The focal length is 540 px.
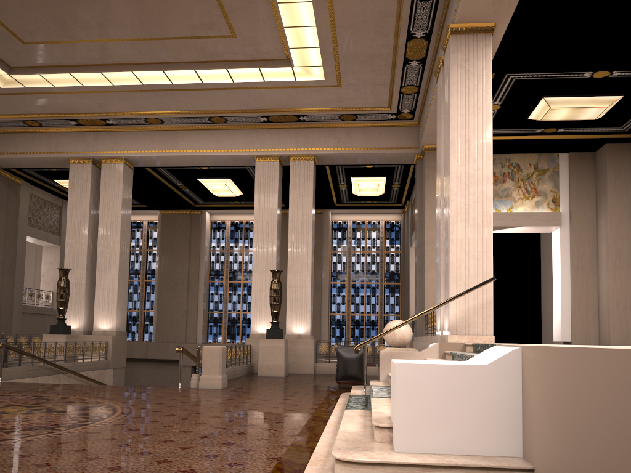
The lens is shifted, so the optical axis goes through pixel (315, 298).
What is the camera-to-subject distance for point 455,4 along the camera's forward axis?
912cm

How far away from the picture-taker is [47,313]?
818 inches

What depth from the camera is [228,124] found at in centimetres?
1599

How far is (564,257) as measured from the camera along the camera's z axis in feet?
49.4

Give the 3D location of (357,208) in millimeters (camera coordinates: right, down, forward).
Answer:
(1736, -3717, 22329)

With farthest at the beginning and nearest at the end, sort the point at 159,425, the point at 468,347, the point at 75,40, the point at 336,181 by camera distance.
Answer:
1. the point at 336,181
2. the point at 75,40
3. the point at 468,347
4. the point at 159,425

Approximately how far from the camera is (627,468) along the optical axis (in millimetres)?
2383

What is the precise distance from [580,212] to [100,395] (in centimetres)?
1316

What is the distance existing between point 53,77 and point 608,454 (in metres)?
14.8

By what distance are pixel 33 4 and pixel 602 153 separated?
14.0m

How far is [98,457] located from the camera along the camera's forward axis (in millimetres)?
4361

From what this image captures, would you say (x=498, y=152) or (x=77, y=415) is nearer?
(x=77, y=415)

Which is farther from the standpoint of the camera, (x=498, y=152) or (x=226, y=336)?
(x=226, y=336)

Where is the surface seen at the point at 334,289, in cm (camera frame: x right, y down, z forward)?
(82, -38, 2297)

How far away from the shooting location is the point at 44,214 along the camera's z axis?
20553mm

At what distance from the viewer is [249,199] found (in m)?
21.8

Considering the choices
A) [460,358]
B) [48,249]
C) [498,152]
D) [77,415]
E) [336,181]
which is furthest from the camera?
[48,249]

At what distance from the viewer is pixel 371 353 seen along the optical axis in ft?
71.2

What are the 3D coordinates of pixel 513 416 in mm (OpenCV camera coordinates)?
(1463, 866, 4009)

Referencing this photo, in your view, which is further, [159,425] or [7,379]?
[7,379]

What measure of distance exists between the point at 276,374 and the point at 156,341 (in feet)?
34.8

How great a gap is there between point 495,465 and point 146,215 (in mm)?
22566

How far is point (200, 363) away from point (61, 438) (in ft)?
18.5
